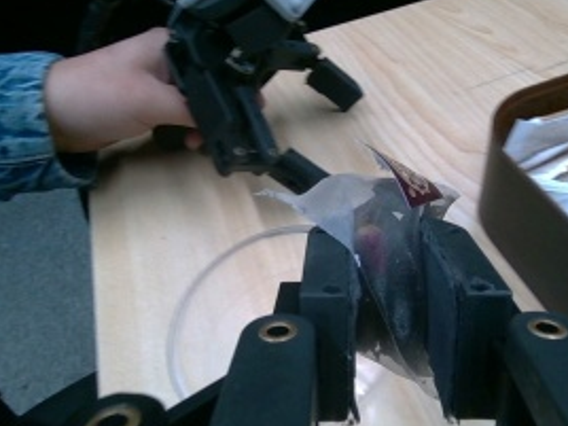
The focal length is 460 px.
Which object has the greater depth, the brown box @ column 530, row 232 or the point at column 160, row 145? Reply in plain English. I think the point at column 160, row 145.
Estimate how far from the lens the point at column 32, row 145 is. Reply in plain English. That's 12.0 inches.
Compare the depth of the point at column 49, row 202 and the point at column 566, row 134. Which is farther? Reply in plain English. The more distant is the point at column 49, row 202.
What is the Euclidean distance between the point at column 160, row 145 and the brown box @ column 530, row 232? Reply in plain English. Estimated: 10.2 inches.
